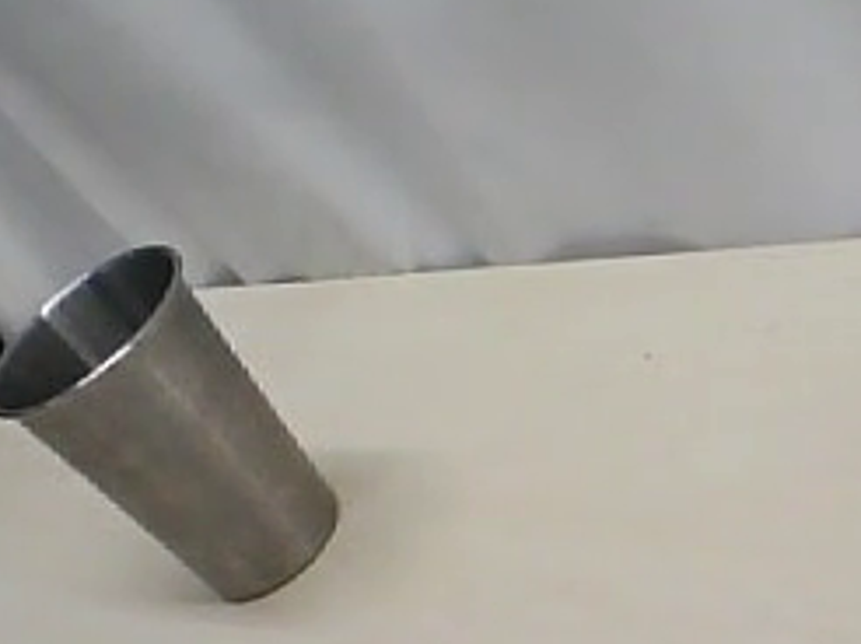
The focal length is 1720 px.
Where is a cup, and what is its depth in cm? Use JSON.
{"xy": [124, 376], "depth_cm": 61.2}
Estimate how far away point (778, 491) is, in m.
0.554
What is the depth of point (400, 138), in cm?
73.3
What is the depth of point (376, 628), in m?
0.619
